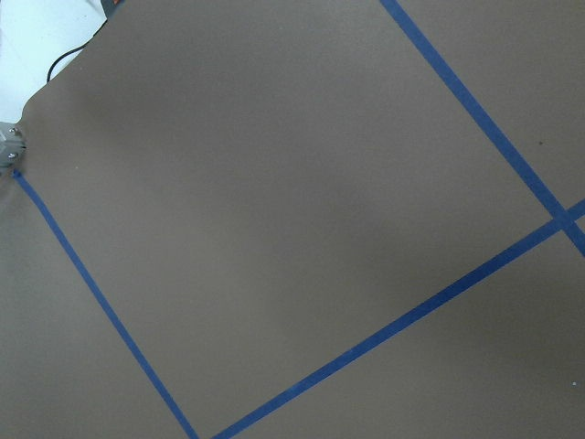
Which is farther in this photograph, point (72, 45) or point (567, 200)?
point (72, 45)

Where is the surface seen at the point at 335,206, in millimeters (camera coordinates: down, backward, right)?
(-10, -368, 38)

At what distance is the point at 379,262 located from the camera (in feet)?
1.182

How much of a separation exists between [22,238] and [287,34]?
14.49 inches

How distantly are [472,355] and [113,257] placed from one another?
0.354m

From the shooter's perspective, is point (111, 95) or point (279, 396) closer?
point (279, 396)

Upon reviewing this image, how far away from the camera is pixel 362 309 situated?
0.368 m

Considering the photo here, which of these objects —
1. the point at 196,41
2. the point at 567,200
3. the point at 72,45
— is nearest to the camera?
the point at 567,200

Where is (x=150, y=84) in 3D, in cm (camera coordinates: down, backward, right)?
(-13.1, -41.2, -13.9)

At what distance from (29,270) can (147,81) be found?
25.5cm

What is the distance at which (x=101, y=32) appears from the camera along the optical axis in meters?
0.424

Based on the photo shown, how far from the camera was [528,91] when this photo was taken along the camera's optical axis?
0.318 meters

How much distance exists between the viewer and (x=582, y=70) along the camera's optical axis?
0.307m

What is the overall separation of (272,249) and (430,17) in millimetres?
233

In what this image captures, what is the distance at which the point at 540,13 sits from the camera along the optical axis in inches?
12.28

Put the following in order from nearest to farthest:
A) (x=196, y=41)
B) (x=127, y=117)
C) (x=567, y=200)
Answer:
1. (x=567, y=200)
2. (x=196, y=41)
3. (x=127, y=117)

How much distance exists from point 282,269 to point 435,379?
0.524ft

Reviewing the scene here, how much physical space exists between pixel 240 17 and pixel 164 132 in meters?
0.128

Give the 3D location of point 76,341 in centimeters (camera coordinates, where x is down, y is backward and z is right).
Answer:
(13.6, -46.4, -23.9)

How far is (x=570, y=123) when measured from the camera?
1.022 feet

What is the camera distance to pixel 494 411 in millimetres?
342

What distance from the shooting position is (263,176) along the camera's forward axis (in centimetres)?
38.5
